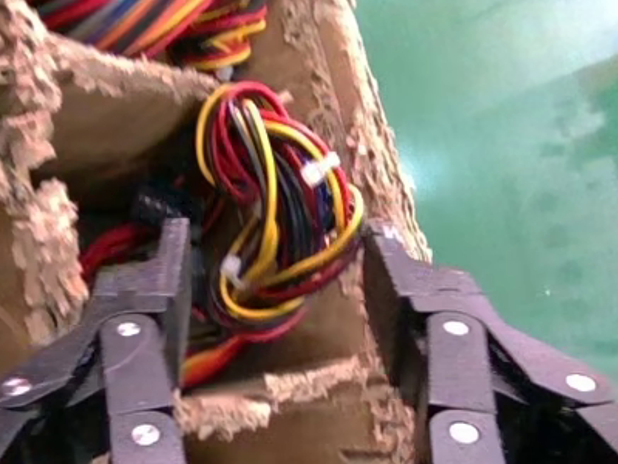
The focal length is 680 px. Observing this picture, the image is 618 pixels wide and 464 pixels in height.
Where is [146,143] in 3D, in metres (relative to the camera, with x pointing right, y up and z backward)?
(-0.050, 0.027, -0.200)

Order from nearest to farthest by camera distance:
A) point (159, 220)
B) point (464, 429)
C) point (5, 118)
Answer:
point (464, 429)
point (5, 118)
point (159, 220)

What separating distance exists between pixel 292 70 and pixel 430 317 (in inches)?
5.20

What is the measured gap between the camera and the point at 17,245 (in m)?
0.141

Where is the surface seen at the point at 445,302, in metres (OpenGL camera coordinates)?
(0.023, -0.012, -0.117)

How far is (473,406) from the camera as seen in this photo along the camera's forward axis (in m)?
0.092

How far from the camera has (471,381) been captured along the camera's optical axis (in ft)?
0.318

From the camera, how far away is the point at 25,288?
140 millimetres

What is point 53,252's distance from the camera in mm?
140

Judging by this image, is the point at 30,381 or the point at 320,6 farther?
the point at 320,6

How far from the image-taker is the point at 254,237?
0.185 m

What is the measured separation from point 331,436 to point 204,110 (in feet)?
0.366

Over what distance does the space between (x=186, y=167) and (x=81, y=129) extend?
0.131 feet

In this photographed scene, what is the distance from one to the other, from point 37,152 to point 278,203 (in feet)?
0.217

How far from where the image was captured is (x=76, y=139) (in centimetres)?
18.5

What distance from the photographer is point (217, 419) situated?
0.545 feet

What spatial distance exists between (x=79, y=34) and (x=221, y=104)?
41 millimetres

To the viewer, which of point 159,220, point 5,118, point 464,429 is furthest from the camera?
point 159,220

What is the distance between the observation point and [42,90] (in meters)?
0.145

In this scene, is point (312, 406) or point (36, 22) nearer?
point (36, 22)

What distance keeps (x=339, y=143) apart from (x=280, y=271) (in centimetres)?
5.4

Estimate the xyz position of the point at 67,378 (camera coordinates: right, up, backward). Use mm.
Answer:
(-35, -21, -93)

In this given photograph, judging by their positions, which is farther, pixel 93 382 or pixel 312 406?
pixel 312 406
